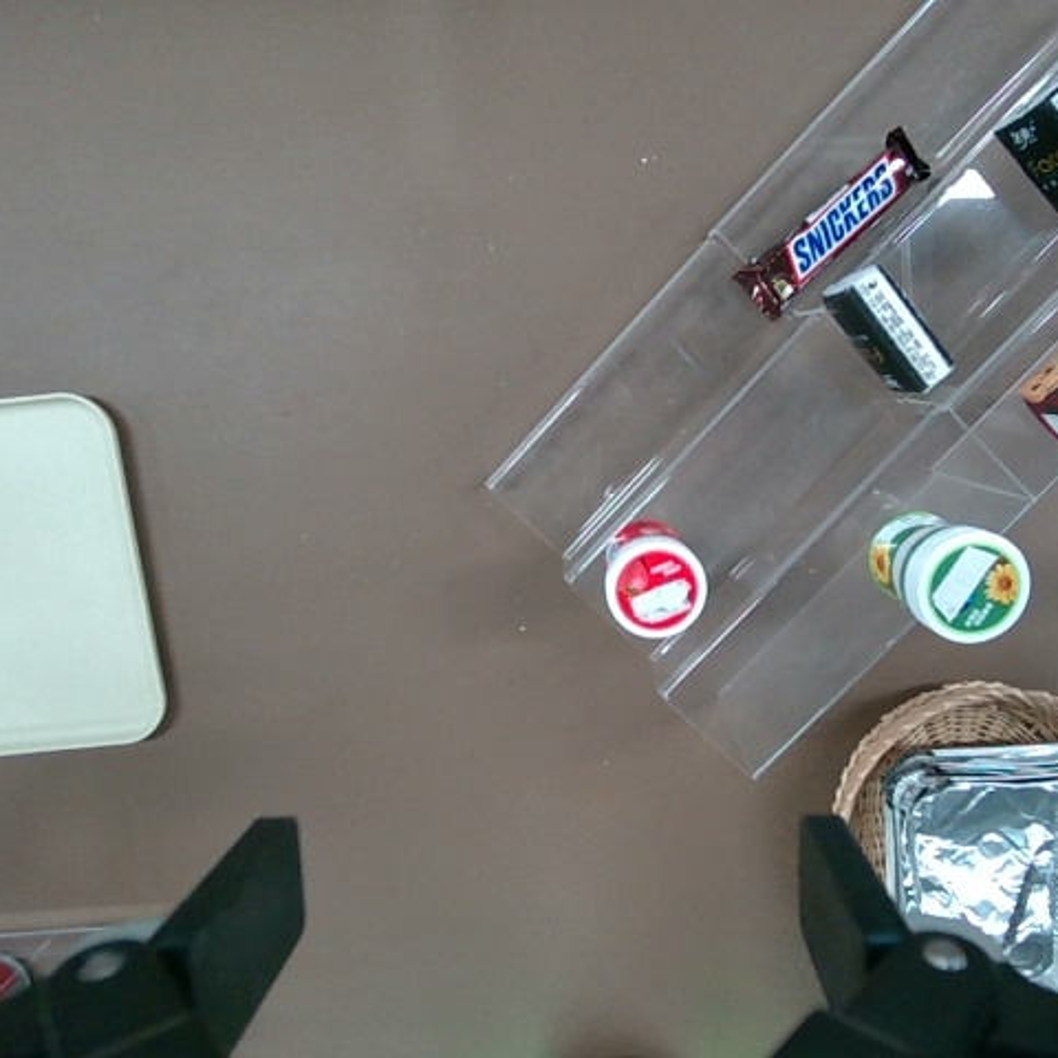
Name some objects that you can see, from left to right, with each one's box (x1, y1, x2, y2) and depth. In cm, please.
1. white container with red label: [604, 520, 708, 639]; 43.5 cm
2. chocolate bar: [734, 128, 930, 320]; 49.7 cm
3. small black box: [822, 267, 954, 395]; 43.6 cm
4. white container with sunflower label: [868, 511, 1032, 644]; 38.7 cm

